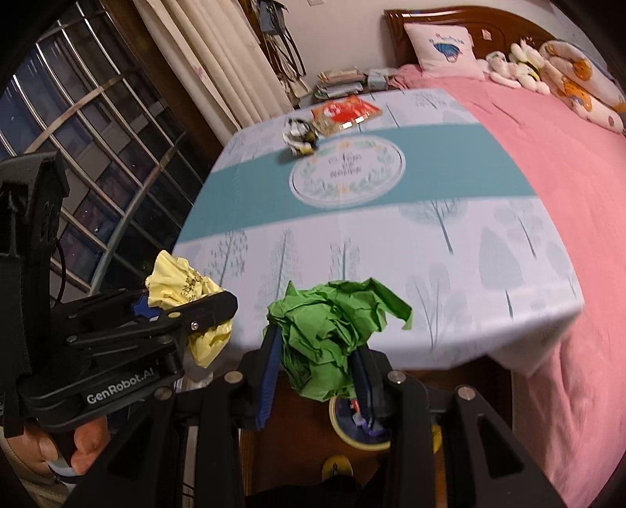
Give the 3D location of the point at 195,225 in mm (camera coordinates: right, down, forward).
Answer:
(-241, -88, 440)

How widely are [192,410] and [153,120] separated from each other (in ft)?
3.035

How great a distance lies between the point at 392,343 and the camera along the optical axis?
22.0cm

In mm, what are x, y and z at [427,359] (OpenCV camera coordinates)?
(131, 104, 238)

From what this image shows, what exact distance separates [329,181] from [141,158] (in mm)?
643

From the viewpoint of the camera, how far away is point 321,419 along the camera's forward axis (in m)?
0.754

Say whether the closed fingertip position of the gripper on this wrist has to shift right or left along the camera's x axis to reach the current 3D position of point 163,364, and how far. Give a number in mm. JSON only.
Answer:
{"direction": "left", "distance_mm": 61}

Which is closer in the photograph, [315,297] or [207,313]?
[315,297]

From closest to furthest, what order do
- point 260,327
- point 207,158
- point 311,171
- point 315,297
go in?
point 315,297, point 260,327, point 311,171, point 207,158

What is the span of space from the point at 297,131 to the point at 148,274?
0.573 metres

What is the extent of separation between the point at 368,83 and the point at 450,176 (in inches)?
40.07

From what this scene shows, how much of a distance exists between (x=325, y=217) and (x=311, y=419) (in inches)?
30.25

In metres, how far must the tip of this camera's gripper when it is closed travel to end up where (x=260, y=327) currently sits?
0.165

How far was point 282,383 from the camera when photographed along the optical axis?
86.7cm

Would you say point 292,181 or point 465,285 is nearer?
point 465,285

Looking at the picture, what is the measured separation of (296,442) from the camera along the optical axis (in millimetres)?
731

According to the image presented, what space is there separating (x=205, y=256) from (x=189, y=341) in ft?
0.884

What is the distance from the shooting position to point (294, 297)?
0.112 m

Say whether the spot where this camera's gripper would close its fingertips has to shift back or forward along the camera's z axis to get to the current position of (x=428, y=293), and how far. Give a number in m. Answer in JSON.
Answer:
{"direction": "forward", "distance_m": 0.101}

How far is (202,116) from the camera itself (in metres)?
0.705

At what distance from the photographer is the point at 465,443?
0.140 ft

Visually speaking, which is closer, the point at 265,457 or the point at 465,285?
the point at 465,285

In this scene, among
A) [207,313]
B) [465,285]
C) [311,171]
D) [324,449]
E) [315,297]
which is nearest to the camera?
[315,297]

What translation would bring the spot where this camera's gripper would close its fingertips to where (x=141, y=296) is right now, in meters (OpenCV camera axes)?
(-0.123, -0.017, 0.007)

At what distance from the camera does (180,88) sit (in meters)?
0.587

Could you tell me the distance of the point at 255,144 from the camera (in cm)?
54.5

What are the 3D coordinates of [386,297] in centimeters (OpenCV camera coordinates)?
(3.2, 1.3, 10.0)
